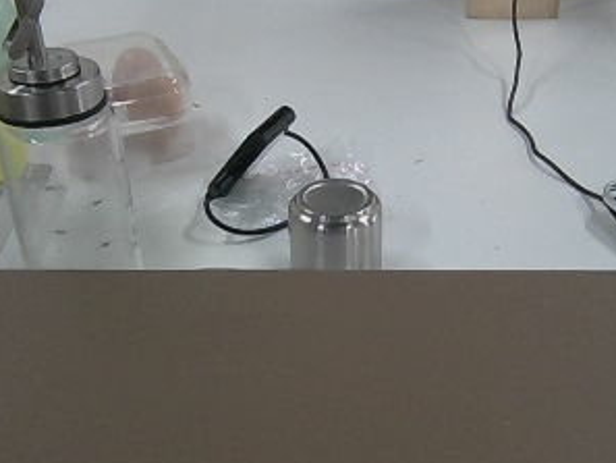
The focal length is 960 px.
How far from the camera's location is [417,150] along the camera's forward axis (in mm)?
745

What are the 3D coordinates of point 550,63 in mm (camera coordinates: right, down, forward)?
(223, -155, 880)

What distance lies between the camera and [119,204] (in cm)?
49.1

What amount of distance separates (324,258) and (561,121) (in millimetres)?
306

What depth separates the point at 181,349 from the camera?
1.271ft

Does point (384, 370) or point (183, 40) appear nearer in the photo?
point (384, 370)

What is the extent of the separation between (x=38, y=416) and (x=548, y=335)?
0.655 ft

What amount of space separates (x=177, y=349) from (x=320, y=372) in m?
0.059

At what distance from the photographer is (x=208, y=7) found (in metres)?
1.026

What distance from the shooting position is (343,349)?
15.10 inches

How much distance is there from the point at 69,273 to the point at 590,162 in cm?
43.4

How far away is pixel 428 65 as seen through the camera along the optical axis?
2.894ft

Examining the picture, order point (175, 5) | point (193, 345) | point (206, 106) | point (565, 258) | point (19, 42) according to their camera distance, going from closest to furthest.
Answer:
1. point (193, 345)
2. point (19, 42)
3. point (565, 258)
4. point (206, 106)
5. point (175, 5)

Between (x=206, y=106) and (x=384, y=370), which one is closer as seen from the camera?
(x=384, y=370)

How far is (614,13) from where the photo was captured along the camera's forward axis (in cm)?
98.3

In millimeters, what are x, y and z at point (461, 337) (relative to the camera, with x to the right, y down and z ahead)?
(62, 43, 387)

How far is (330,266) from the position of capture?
57.6 centimetres

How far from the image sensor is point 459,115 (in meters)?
0.793

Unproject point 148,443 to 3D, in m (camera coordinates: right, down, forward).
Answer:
(-0.056, 0.075, 0.344)

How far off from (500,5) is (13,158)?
63.7cm

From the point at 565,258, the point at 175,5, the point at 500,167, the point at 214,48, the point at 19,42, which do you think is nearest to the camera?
the point at 19,42

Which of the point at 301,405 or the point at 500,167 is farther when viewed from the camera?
the point at 500,167

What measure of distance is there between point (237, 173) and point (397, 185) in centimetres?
12.0
